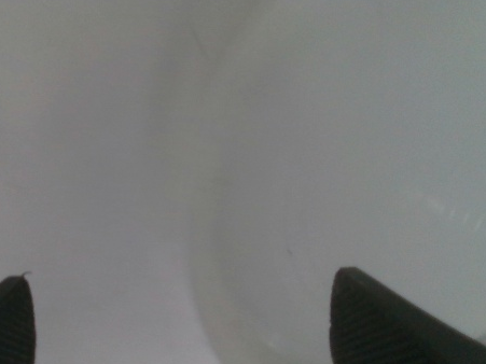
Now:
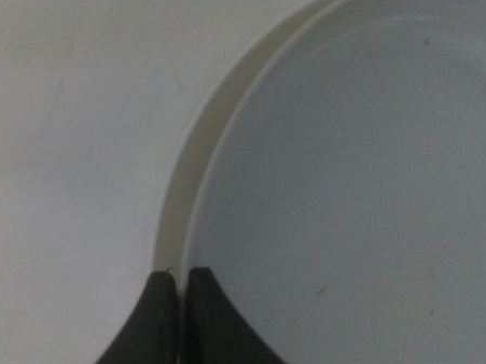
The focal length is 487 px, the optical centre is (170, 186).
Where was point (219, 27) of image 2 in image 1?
out of view
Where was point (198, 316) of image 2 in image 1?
on the gripper
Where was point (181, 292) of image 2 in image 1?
on the gripper
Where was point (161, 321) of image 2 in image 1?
on the gripper
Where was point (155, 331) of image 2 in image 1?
on the gripper
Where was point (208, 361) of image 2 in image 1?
on the gripper
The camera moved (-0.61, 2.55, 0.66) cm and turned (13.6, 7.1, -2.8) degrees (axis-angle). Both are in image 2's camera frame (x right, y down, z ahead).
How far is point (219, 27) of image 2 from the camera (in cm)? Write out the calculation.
Same point in image 1: out of view, so can't triangulate
Estimated depth ≈ 15.3 cm
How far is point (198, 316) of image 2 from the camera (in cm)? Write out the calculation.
Same point in image 1: it moves with the camera, so can't triangulate
Estimated depth ≈ 9.3 cm
